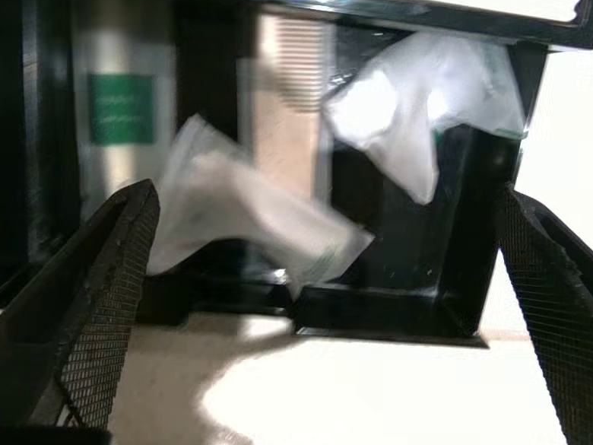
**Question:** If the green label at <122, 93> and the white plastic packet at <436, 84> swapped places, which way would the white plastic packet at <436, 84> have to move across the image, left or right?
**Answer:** left

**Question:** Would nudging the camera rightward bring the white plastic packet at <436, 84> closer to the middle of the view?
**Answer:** yes

